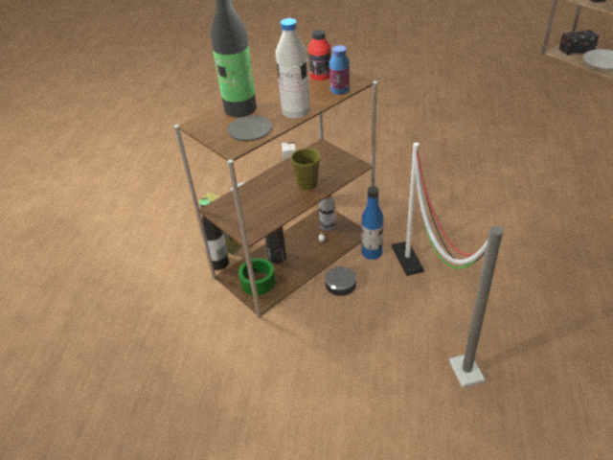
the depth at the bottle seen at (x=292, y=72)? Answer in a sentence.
The distance between the lens and the bottle seen at (x=292, y=72) is 4.0 feet.
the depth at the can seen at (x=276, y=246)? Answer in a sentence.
The distance between the lens and the can seen at (x=276, y=246) is 5.2 feet.
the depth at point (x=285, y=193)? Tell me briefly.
The distance between the lens and point (x=285, y=193) is 4.9 feet.
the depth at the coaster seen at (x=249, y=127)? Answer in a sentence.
The distance between the lens and the coaster seen at (x=249, y=127) is 4.1 feet.
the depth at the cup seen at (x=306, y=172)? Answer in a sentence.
The distance between the lens and the cup seen at (x=306, y=172) is 4.7 feet.
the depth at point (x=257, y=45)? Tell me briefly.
The distance between the lens and point (x=257, y=45) is 9.0 feet.
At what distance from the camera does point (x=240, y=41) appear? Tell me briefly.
The depth at point (x=240, y=41) is 3.9 feet.
